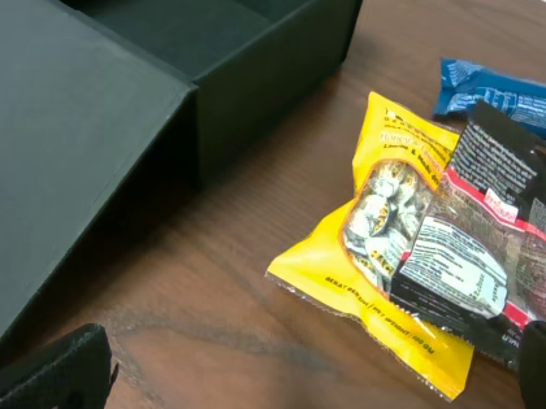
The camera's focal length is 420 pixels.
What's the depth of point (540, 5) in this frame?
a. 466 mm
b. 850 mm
a
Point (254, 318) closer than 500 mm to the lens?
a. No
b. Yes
b
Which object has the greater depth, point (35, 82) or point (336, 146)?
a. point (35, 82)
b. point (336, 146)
b
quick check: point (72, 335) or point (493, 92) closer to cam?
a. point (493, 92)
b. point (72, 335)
b
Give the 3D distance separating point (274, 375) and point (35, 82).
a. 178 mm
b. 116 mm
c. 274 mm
a
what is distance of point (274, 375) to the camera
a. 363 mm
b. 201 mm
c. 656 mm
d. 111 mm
b
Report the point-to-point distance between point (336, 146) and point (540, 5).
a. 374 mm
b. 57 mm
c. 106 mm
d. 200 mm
a
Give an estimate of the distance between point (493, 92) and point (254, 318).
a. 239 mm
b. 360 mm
a
